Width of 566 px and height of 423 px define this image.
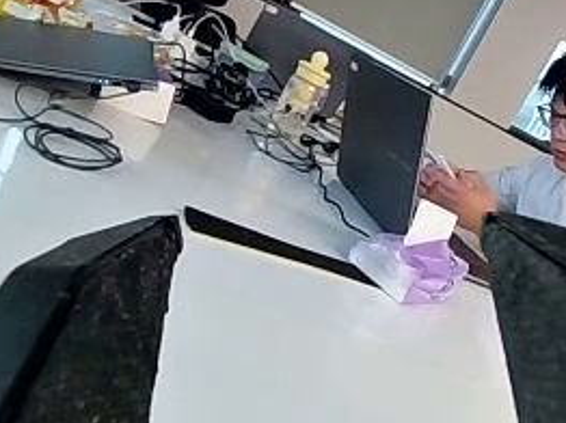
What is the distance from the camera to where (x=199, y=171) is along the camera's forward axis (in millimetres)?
825

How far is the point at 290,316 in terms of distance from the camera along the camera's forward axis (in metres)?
0.57

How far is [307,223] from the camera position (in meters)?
0.85

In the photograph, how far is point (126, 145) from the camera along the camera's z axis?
773 millimetres

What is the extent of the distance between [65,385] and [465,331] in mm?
753

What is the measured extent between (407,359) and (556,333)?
559 mm

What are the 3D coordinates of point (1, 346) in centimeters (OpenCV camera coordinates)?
(-2.7, 1.3, 6.5)

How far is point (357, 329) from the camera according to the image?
0.62 metres

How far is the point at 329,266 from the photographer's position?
73.1cm

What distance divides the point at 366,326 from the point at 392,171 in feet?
1.24

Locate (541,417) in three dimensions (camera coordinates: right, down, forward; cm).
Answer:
(3.1, 2.5, 7.9)

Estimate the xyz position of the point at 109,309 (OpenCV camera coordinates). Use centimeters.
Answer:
(-2.0, 1.1, 7.8)

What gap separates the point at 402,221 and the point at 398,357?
1.104 ft

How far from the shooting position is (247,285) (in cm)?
58.6

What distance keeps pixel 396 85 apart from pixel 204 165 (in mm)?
321

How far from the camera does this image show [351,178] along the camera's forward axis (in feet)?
3.63

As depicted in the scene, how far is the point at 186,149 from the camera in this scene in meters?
0.88

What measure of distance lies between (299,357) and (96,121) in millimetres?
422
